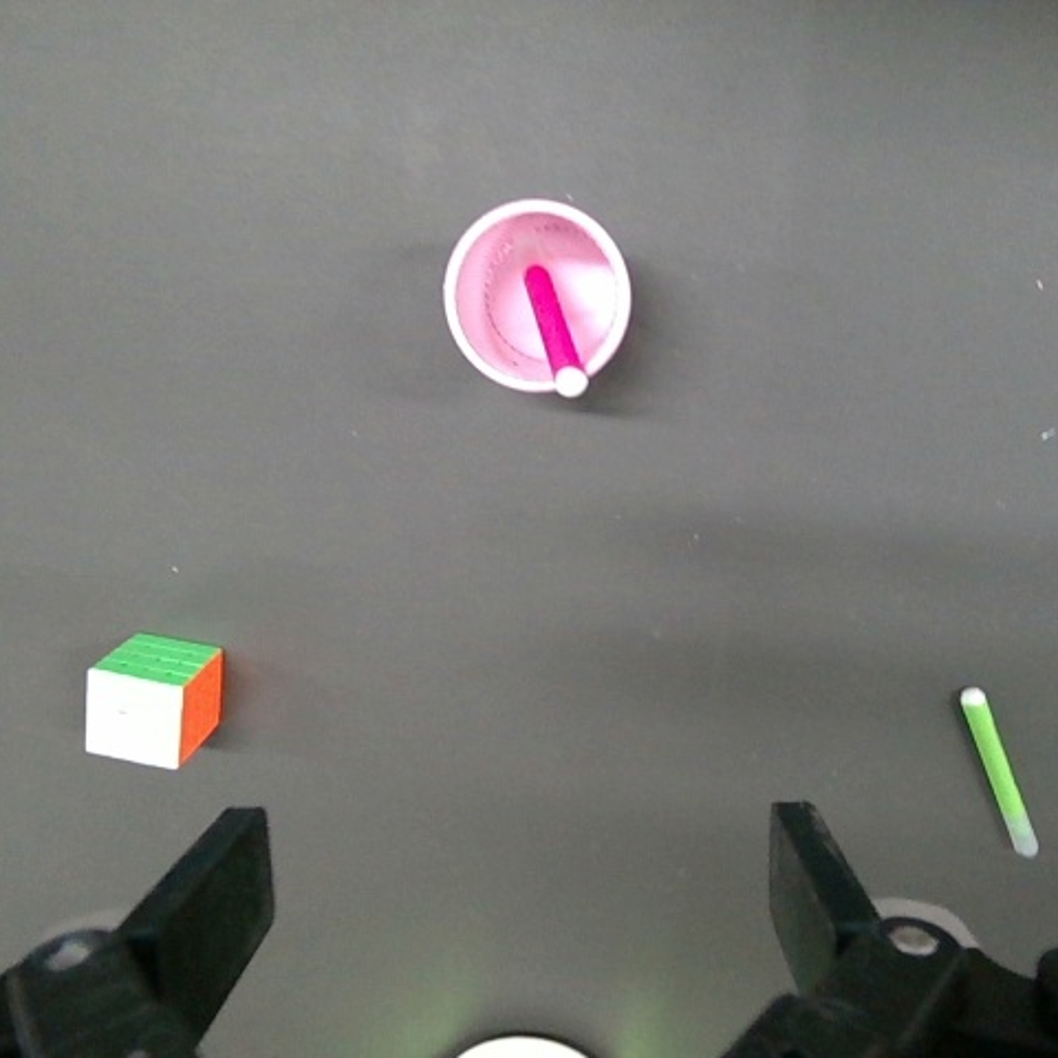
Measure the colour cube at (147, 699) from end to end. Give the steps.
Actual size ≈ 8.4 cm
Edges: (86, 689), (220, 712)
Apparent size = √((220 - 86)² + (712 - 689)²) = 136 px
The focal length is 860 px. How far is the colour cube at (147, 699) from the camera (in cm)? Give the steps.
Distance from the camera = focal length · actual size / apparent size = 860 · 8.4 / 136 = 53.1 cm
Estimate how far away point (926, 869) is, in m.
0.601
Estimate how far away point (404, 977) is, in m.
0.652
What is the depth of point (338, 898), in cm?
63.5
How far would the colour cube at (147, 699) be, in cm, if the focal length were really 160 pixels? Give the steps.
Distance from the camera = focal length · actual size / apparent size = 160 · 8.4 / 136 = 9.9 cm
